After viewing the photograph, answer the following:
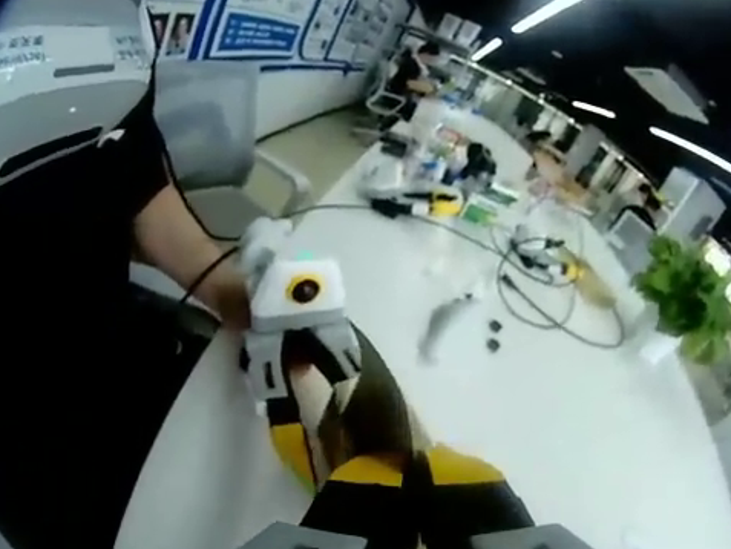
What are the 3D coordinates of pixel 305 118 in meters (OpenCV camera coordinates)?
(-0.803, -1.968, 3.748)

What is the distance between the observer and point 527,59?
164.85 inches

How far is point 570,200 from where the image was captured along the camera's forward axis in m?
1.174

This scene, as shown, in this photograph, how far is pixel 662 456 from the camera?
35.4cm

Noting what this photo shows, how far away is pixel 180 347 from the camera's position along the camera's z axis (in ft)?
1.482

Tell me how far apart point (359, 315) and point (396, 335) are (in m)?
0.054

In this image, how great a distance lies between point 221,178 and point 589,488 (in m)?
1.426

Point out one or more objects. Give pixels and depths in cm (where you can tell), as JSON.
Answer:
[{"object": "mask box", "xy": [362, 402]}, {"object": "white table", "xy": [586, 440], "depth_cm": 35.3}, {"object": "green plant", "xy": [685, 279], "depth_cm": 45.4}]

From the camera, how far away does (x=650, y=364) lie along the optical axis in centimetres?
59.4

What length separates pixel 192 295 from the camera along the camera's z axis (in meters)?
0.333

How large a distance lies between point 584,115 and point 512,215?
5319 millimetres

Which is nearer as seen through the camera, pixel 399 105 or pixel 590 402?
pixel 590 402

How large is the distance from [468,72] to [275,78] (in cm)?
383.5

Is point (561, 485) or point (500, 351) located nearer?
point (561, 485)

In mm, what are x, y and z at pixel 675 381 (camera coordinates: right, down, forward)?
(895, 295, 584)

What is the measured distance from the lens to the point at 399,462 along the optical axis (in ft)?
0.315

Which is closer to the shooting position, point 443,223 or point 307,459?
point 307,459

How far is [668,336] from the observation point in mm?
518
